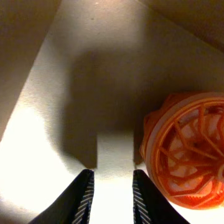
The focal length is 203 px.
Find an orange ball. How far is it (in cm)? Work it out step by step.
Pixel: (204, 149)
Edges: (204, 92), (204, 209)
Span in pixels = 209 − 92 = 117 px
True span ≈ 5.0 cm
Distance = focal length × true span / span in pixels = 203 × 5.0 / 117 = 8.7 cm
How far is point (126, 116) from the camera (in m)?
0.096
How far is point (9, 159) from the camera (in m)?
0.102
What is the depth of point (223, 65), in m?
0.095
